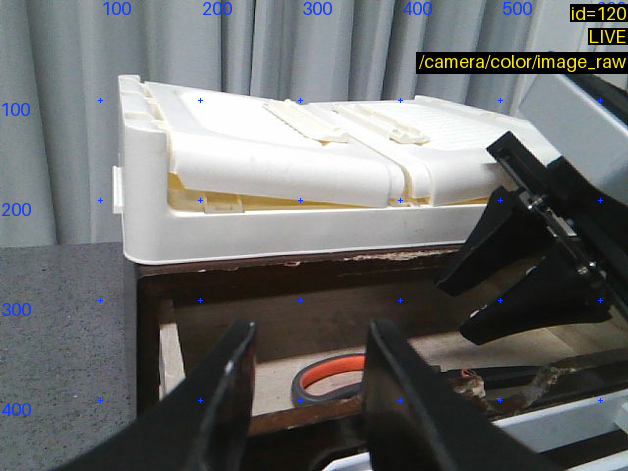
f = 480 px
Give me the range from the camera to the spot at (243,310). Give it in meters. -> 0.369
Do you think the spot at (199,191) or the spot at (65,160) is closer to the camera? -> spot at (199,191)
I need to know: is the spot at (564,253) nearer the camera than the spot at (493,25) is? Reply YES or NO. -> YES
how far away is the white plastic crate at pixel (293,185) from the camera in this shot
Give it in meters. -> 0.272
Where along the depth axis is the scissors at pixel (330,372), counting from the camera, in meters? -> 0.308
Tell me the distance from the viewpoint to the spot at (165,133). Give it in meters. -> 0.238
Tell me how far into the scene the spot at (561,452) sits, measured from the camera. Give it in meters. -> 0.256
